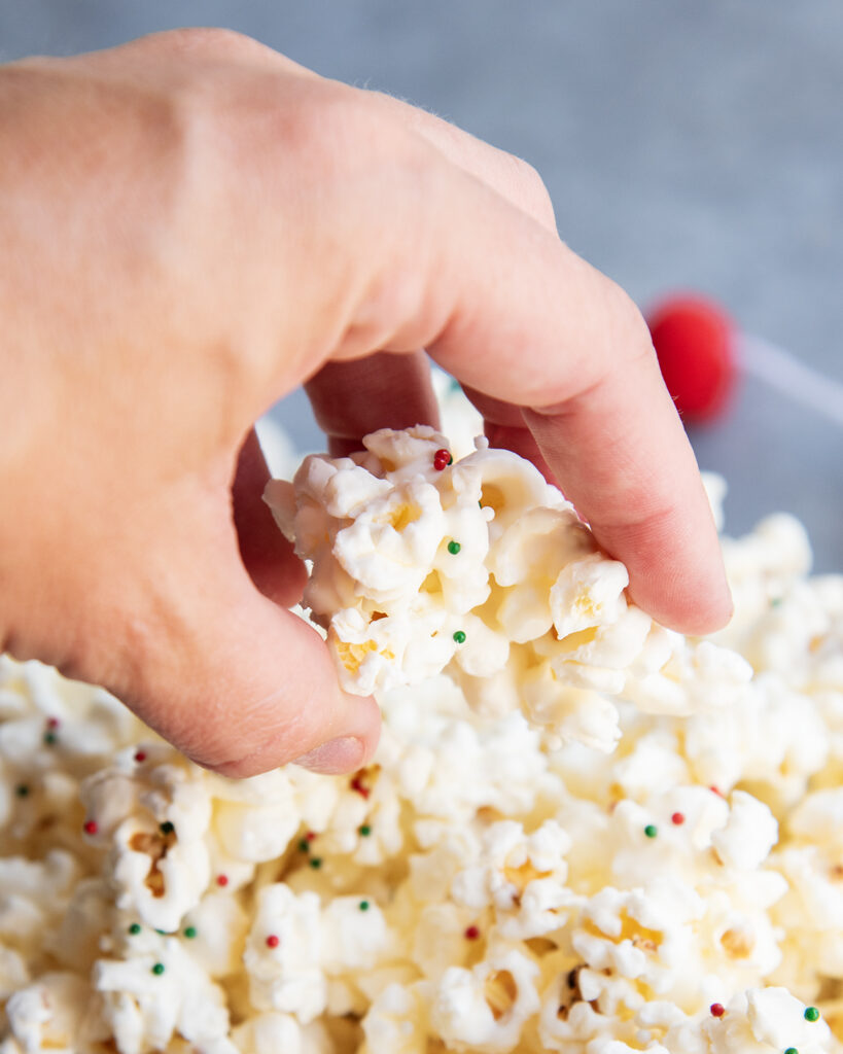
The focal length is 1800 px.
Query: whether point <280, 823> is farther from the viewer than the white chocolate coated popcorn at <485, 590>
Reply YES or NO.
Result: YES
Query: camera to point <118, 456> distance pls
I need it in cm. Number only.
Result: 21.6
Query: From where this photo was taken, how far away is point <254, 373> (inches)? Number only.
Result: 8.5
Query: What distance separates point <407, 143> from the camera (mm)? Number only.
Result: 222
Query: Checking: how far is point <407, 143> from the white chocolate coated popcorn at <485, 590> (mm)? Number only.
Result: 68
